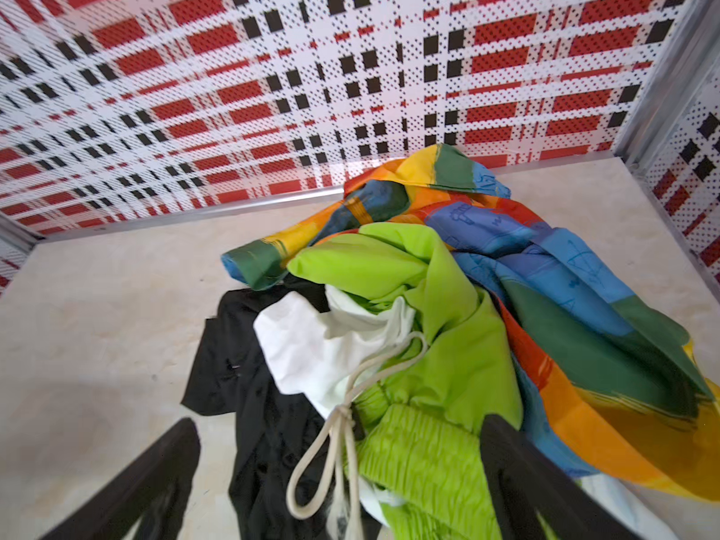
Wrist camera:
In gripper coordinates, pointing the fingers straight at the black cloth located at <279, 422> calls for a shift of 6 cm to the left and 18 cm down.
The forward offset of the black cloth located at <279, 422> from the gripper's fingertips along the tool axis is 14 cm.
